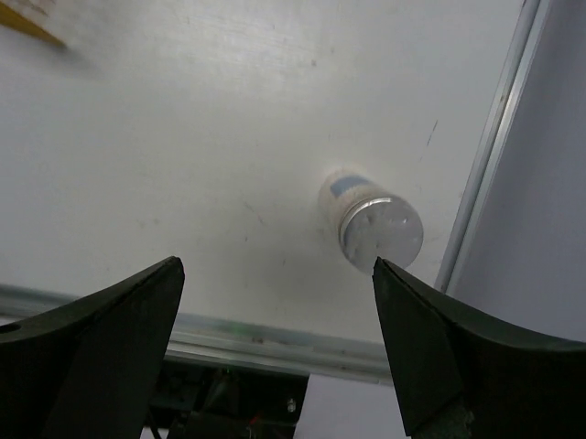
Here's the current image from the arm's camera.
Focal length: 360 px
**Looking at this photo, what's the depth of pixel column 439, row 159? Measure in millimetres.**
386 mm.

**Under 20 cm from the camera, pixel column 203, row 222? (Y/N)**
N.

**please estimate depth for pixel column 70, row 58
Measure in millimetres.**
348 mm.

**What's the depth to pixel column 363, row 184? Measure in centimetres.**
30.8 cm.

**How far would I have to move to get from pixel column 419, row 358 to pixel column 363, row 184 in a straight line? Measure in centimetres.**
22.5 cm.

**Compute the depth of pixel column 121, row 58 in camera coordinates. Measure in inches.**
13.8 in.

